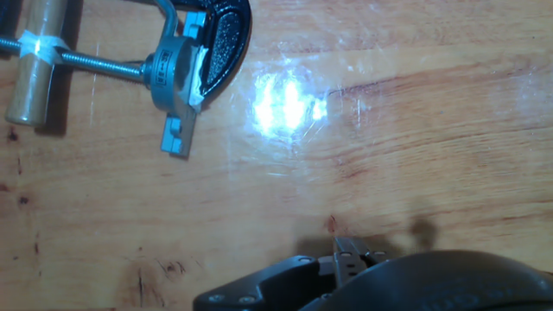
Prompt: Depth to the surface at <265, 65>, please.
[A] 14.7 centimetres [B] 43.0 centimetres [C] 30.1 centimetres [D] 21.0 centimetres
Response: B

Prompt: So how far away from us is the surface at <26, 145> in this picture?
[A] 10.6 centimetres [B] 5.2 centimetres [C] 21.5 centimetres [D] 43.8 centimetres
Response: D

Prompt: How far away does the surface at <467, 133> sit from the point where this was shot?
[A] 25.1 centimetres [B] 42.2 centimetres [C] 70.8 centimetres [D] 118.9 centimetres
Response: B

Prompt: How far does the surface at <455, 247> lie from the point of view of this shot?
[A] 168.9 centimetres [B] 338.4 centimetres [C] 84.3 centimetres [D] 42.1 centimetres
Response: D

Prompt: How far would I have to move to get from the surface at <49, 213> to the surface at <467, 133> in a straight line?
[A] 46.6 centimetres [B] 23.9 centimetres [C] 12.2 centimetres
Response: A

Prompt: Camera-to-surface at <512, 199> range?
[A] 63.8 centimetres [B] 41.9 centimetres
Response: B

